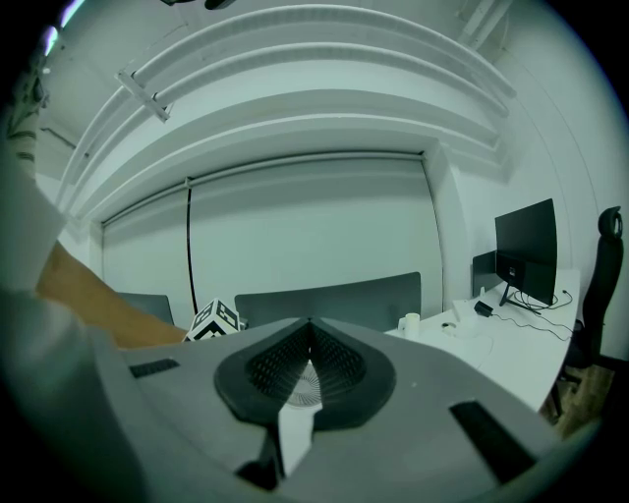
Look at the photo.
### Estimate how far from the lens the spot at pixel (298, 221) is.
~848 mm.

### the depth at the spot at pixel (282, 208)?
~853 mm.

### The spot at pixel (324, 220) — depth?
~848 mm.

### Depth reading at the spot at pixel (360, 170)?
~871 mm.

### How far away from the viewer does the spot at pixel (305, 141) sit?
~765 mm.

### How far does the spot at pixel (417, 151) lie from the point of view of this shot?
~855 mm.

